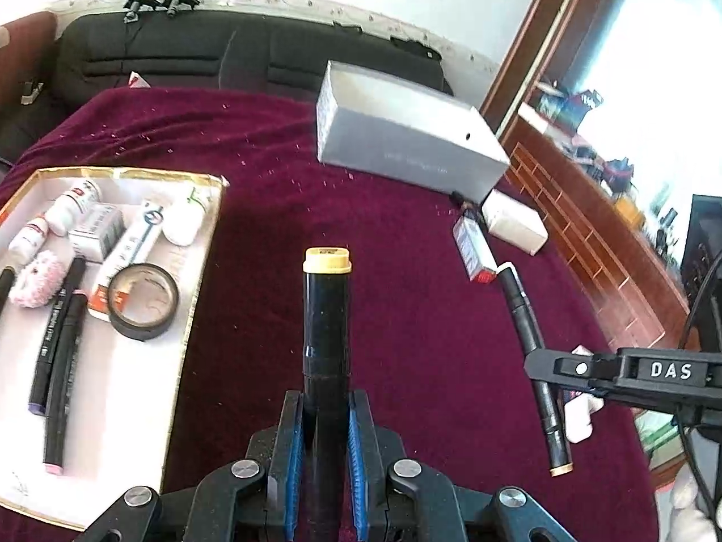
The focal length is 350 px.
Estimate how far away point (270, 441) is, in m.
0.090
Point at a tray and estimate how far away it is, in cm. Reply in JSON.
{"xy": [117, 412], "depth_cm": 20.1}
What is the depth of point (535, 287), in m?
0.434
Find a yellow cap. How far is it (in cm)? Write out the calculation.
Position in the image: (328, 262)
Endpoints: (304, 260), (349, 260)
Span in the image = 349 - 304 = 45 px
Physical span ~ 1.2 cm
Distance from the camera = focal length * physical span / span in the image = 350 * 1.2 / 45 = 9.3 cm
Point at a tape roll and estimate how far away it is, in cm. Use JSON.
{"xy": [144, 302], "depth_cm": 25.7}
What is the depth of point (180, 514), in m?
0.065
